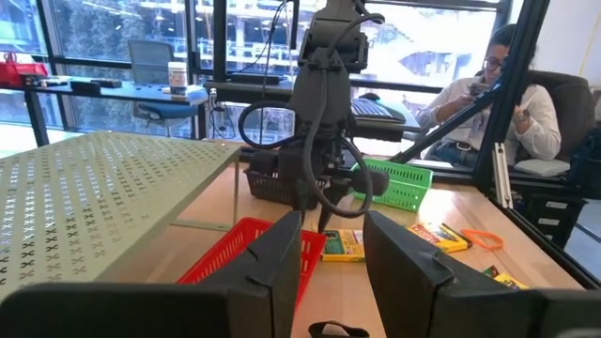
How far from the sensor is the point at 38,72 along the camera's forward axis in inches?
80.18

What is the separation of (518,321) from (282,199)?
1.746ft

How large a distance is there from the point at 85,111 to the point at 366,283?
11.019 ft

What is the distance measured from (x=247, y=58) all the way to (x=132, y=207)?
2.96 meters

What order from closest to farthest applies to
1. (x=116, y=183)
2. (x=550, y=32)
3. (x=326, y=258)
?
(x=116, y=183) → (x=326, y=258) → (x=550, y=32)

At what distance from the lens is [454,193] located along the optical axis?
0.68 metres

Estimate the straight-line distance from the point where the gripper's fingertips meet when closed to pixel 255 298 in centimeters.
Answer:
6.5

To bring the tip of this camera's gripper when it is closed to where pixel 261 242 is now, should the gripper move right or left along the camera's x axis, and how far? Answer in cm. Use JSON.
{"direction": "left", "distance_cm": 2.1}

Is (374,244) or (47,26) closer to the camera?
(374,244)

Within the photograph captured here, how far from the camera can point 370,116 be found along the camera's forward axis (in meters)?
1.04

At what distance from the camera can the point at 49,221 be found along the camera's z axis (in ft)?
0.71

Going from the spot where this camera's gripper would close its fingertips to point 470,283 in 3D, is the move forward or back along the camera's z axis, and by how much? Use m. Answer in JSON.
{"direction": "back", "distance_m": 0.051}

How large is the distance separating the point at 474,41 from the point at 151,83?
10.117 feet

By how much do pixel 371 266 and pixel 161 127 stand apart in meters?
3.05

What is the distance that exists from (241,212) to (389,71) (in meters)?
2.84

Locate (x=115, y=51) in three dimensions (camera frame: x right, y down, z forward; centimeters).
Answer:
(-185.0, -118.9, 295.8)

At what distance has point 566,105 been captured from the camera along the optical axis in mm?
1127

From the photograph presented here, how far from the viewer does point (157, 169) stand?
32.3 centimetres

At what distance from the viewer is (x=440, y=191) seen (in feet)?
2.27

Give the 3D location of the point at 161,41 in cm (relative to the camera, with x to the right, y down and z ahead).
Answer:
(-130.8, -120.6, 279.1)

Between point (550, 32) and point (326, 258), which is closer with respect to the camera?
point (326, 258)

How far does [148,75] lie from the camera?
2828 millimetres

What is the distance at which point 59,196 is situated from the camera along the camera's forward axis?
25.3 cm

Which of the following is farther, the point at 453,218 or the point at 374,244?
the point at 453,218

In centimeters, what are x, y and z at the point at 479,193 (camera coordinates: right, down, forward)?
(40.4, 5.0, 69.3)

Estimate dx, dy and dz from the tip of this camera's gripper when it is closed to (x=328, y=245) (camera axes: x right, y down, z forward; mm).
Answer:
(26, 87, 330)

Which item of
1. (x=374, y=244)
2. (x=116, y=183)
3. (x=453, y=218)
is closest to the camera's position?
(x=374, y=244)
